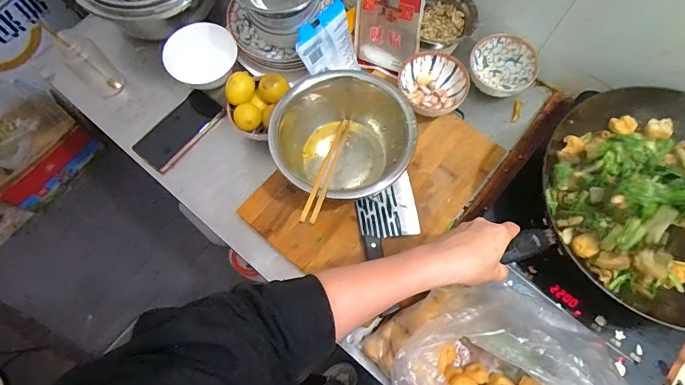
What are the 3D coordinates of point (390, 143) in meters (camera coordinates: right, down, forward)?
(0.079, -0.080, 0.637)

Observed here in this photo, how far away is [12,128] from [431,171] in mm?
1343

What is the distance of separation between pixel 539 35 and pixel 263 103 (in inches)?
19.10

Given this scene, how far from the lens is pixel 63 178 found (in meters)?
1.439

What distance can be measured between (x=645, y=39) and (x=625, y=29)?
30 millimetres

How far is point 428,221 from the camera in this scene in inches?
24.68

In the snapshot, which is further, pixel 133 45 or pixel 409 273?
pixel 133 45

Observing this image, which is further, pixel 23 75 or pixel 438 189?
pixel 23 75

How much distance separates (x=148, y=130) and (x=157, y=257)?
1.016m

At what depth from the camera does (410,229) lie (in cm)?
61.3

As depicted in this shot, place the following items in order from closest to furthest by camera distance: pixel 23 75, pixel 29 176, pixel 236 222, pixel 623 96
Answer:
pixel 623 96 → pixel 236 222 → pixel 23 75 → pixel 29 176

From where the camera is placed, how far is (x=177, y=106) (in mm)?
714

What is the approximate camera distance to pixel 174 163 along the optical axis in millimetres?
687

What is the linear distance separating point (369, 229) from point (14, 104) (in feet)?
4.445

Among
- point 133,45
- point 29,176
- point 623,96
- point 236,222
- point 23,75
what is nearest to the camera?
point 623,96

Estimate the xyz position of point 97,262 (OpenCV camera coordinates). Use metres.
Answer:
(-0.923, 0.264, 1.460)

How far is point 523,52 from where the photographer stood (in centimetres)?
70.0

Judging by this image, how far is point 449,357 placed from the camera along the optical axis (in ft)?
1.720

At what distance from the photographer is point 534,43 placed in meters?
0.674

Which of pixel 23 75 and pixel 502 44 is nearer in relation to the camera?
pixel 502 44

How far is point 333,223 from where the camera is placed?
2.017ft

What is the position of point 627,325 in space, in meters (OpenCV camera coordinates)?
(0.383, 0.179, 0.520)

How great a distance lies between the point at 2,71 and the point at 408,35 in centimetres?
125.9
